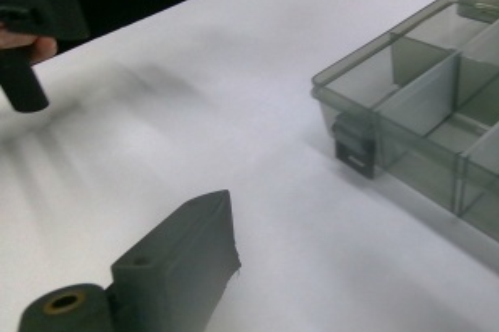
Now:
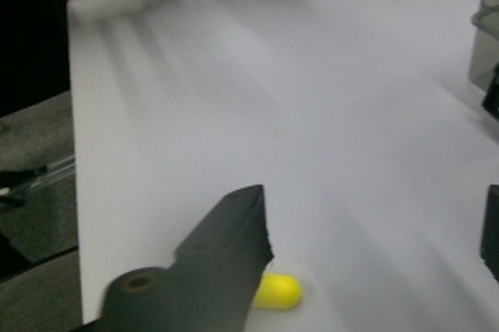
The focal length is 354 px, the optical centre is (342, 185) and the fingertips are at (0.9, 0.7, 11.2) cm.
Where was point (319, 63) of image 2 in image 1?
[210, 144]
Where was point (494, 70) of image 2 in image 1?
[332, 130]
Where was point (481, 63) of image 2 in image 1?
[330, 124]
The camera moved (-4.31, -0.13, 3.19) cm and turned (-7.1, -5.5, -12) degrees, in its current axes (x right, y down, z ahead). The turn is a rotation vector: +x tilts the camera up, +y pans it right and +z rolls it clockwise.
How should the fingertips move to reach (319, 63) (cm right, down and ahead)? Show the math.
Same point in image 1: (210, 144)
Lens distortion: small
With the camera's turn undone = (210, 144) rotated by (7.1, 5.5, 12) degrees = (260, 78)
Disparity in x = 260 − 319 = -59 px
Pixels from centre = 260 − 342 = -82 px
Depth = (focal length × move right − pixels from centre × move ahead) ÷ disparity = (354 × (-4.31) − (-82) × 3.19) ÷ (-59) = (-1525.74 − (-261.58)) ÷ (-59) = -1264.16 ÷ (-59) = 21.4 cm
Right of the camera = (x − centre x) × depth ÷ focal length = (319 − 342) × 21.4 ÷ 354 = -1.4 cm
Down from the camera = (y − centre y) × depth ÷ focal length = (63 − 185) × 21.4 ÷ 354 = -7.4 cm
From the fingertips = (right, down, depth) − fingertips = (-1.4, -7.4, 21.4) − (0.9, 0.7, 11.2) = (-2.3, -8.1, 10.2) cm
Between the fingers? no
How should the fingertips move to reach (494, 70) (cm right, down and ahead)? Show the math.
Same point in image 1: (332, 130)
Lens distortion: small
With the camera's turn undone = (332, 130) rotated by (7.1, 5.5, 12) degrees = (383, 87)
Disparity in x = 383 − 494 = -111 px
Pixels from centre = 383 − 342 = 41 px
Depth = (focal length × move right − pixels from centre × move ahead) ÷ disparity = (354 × (-4.31) − 41 × 3.19) ÷ (-111) = (-1525.74 − 130.79) ÷ (-111) = -1656.53 ÷ (-111) = 14.9 cm
Right of the camera = (x − centre x) × depth ÷ focal length = (494 − 342) × 14.9 ÷ 354 = 6.4 cm
Down from the camera = (y − centre y) × depth ÷ focal length = (70 − 185) × 14.9 ÷ 354 = -4.8 cm
From the fingertips = (right, down, depth) − fingertips = (6.4, -4.8, 14.9) − (0.9, 0.7, 11.2) = (5.5, -5.5, 3.7) cm
Between the fingers? no
